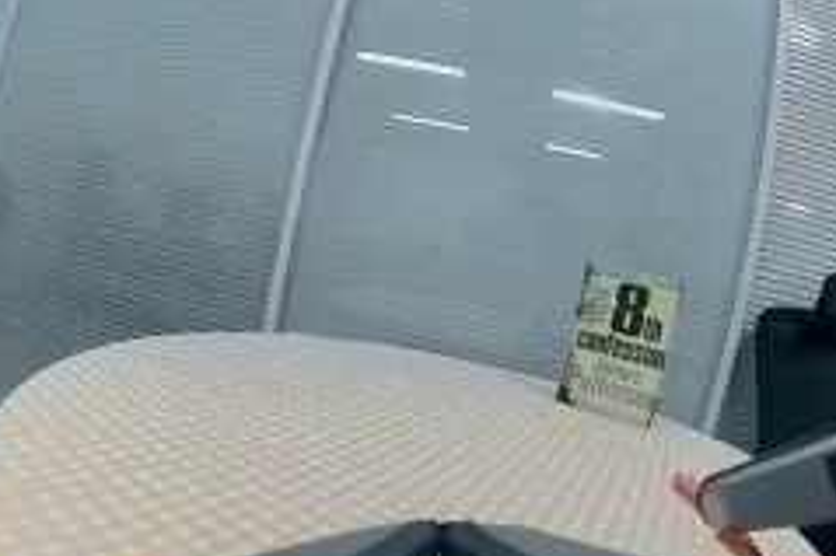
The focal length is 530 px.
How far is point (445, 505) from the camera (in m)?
0.442
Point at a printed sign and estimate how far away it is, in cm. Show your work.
Position in the image: (627, 319)
Endpoints: (575, 334), (667, 356)
Apparent span = √((667 - 575)² + (356 - 334)²) = 95 px
Real span ≈ 15.9 cm
Distance = focal length × real span / apparent span = 530 × 15.9 / 95 = 88.7 cm
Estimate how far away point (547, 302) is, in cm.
120.7
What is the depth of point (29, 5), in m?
1.323
